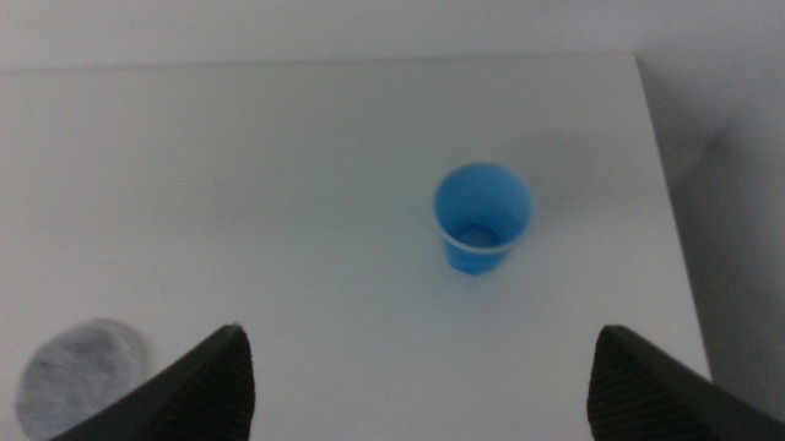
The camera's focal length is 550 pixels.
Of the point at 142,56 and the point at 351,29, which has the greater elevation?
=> point at 351,29
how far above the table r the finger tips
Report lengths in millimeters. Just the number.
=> 289
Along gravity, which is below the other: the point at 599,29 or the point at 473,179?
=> point at 599,29
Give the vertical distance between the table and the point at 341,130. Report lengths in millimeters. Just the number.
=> 0
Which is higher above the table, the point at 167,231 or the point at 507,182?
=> point at 507,182
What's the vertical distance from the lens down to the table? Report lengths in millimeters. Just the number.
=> 409
